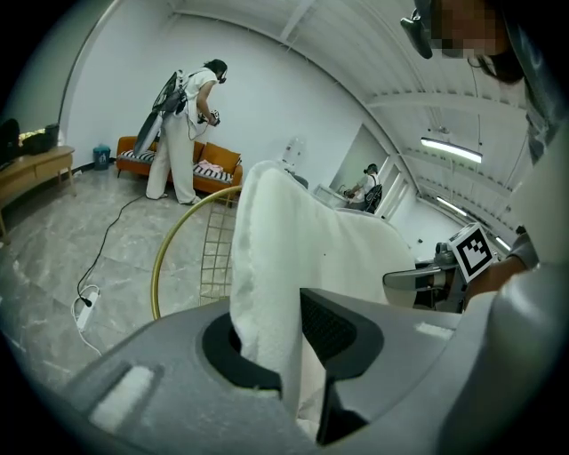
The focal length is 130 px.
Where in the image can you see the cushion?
[302, 239]

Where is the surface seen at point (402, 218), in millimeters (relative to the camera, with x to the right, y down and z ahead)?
(5072, -181, 4877)

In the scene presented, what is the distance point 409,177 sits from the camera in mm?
3828

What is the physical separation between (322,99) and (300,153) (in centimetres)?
118.8

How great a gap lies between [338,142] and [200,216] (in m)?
2.818

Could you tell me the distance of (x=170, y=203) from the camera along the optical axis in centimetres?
121.7

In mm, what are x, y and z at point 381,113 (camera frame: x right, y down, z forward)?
(2113, -2449, 2127)

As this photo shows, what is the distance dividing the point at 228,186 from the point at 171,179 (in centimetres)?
75.1

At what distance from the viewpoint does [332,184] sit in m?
2.988

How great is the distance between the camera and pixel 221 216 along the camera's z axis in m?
1.520

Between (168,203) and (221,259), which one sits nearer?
(221,259)

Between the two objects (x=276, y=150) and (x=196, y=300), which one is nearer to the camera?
(x=196, y=300)

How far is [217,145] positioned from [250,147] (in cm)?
54.0

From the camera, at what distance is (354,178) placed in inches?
122.35

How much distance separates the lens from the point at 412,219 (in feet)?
15.792

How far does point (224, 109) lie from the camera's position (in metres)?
1.594

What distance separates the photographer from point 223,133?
1784 millimetres

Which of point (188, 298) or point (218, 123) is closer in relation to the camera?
point (188, 298)
